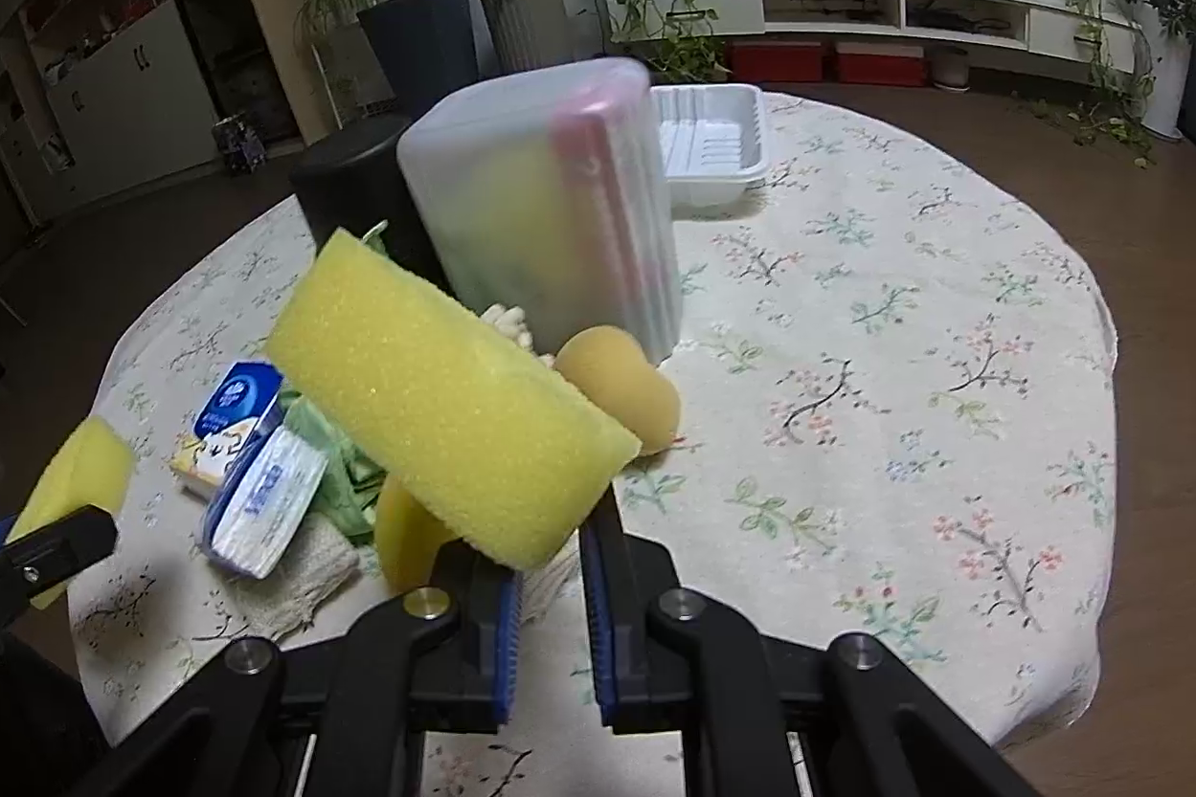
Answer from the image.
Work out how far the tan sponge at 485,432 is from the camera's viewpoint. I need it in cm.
8.2
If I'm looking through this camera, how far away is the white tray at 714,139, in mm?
446
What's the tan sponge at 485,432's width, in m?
0.026
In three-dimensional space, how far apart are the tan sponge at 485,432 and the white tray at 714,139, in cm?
43.0
